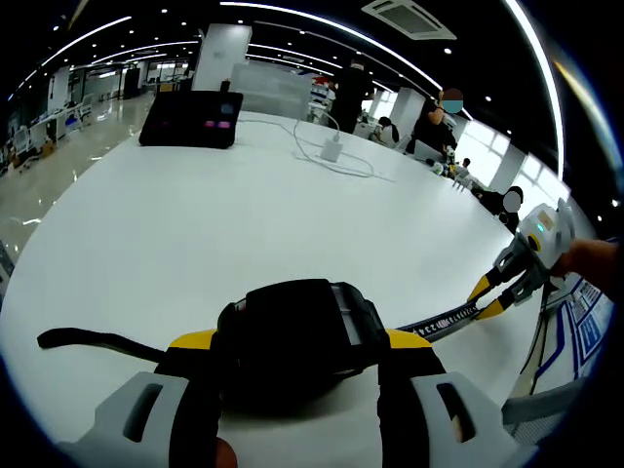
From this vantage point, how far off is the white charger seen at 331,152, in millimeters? Approximately 467 mm.
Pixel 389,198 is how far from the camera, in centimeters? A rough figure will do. Pixel 389,198 sits about 43 cm away.
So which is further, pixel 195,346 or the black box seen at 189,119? The black box seen at 189,119 is deeper.
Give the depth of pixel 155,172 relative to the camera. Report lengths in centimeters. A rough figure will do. It's about 26 cm away.
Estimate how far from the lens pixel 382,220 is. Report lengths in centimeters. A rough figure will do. The depth is 33 cm.
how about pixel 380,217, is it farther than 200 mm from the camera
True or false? True.
